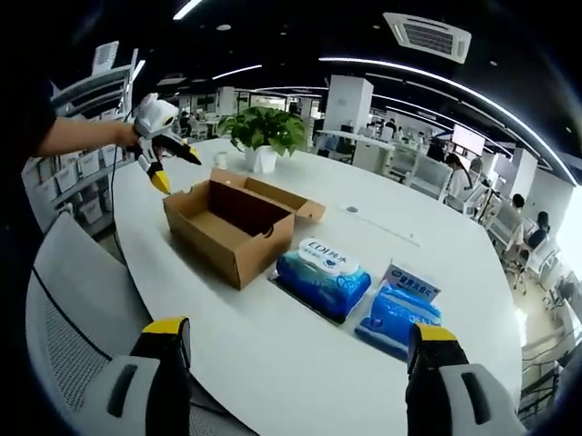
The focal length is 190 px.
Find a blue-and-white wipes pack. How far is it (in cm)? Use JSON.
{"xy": [322, 276], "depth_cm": 28.2}
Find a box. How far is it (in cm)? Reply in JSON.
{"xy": [235, 218], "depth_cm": 46.7}
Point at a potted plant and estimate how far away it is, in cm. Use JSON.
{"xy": [267, 132], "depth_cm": 68.0}
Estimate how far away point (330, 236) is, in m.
0.47
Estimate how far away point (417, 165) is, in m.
1.77
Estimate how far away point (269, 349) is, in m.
0.23
